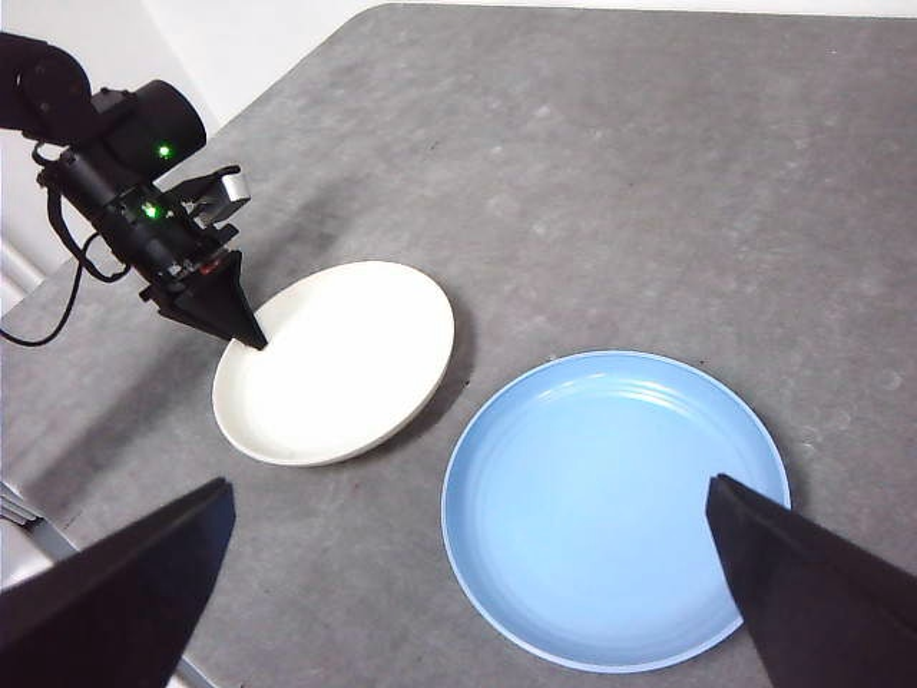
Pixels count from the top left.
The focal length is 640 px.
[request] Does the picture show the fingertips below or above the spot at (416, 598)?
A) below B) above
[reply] B
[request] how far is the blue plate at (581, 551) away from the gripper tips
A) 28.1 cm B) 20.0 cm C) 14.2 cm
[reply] A
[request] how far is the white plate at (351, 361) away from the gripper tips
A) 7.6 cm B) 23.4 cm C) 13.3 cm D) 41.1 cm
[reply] D
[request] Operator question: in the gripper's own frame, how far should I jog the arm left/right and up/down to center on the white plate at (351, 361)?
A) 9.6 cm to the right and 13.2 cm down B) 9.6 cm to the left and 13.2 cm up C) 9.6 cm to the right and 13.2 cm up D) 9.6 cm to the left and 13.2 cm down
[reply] D
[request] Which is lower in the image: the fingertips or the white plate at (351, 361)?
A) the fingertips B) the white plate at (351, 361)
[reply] A
